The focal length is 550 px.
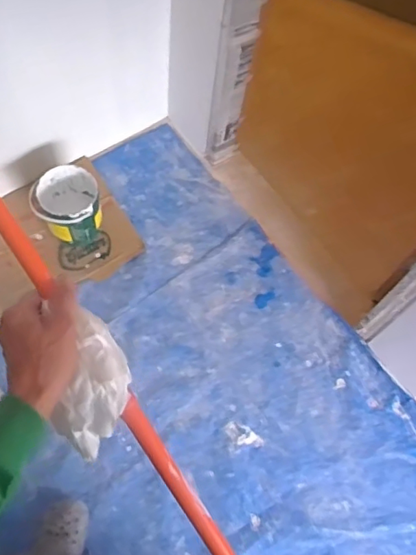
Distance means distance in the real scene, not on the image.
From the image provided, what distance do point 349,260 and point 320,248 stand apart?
0.101 metres

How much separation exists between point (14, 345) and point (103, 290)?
1063 millimetres

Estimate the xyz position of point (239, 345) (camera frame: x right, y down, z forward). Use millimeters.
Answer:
(87, 190, 1575)

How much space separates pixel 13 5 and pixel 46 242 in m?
0.680

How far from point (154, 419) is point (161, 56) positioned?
41.53 inches

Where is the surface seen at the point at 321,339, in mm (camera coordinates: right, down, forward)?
(322, 175, 1592)

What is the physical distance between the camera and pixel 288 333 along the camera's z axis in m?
1.596

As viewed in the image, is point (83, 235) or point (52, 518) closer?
point (52, 518)

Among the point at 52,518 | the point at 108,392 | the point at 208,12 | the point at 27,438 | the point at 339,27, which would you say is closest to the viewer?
the point at 27,438

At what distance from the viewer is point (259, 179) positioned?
1.850 metres

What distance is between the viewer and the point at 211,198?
5.792ft

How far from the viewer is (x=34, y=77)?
5.009ft

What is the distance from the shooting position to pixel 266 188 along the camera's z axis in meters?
1.840

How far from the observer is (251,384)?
153.5cm

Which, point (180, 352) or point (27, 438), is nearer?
point (27, 438)

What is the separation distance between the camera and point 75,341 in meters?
0.507

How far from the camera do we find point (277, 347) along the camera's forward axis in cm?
157.7

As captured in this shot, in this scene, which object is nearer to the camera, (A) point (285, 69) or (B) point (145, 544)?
(B) point (145, 544)

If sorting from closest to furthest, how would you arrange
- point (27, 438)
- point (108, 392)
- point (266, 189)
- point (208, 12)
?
point (27, 438) → point (108, 392) → point (208, 12) → point (266, 189)

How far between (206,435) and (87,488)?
1.080 feet

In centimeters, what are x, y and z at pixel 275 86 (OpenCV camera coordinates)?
(28.3, -79.9, 226.0)

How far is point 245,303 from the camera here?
5.279 ft

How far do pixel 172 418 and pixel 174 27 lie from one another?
1.095m
